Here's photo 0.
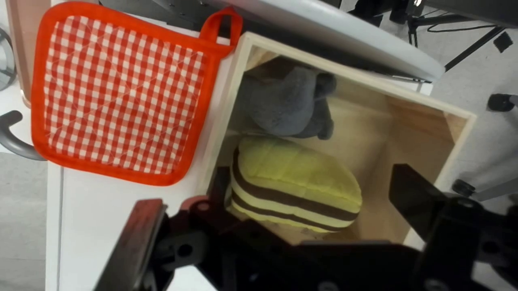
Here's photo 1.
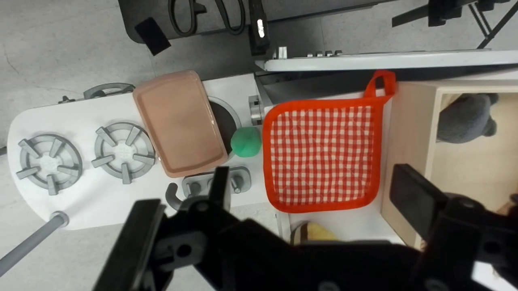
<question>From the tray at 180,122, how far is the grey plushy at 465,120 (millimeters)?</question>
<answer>539 millimetres</answer>
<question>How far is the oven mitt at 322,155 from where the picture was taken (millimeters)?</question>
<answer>274 millimetres</answer>
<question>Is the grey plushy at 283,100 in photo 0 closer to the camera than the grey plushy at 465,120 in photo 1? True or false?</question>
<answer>True</answer>
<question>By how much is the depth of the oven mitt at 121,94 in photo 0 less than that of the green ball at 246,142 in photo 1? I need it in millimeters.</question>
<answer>411 millimetres</answer>
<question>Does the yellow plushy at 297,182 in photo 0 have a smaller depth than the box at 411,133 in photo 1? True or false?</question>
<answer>True</answer>
